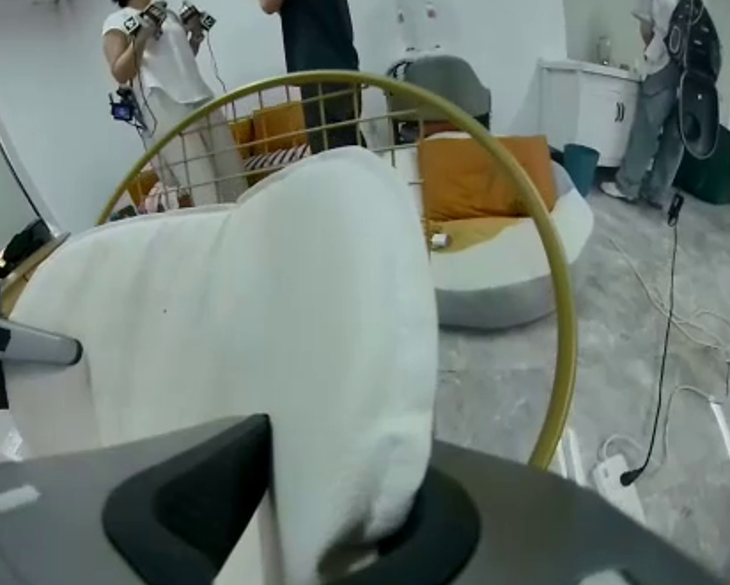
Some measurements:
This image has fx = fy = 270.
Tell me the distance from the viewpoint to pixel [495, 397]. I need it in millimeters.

735 millimeters or so.

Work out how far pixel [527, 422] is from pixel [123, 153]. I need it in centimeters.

Around 354.3 centimeters.

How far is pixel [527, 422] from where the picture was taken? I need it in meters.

Depth: 0.668 meters.

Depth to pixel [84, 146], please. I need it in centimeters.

That's 145.7 centimeters.

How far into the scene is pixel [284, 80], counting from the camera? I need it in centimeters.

Somewhere near 25.0 centimeters.

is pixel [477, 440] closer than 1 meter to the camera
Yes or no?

Yes

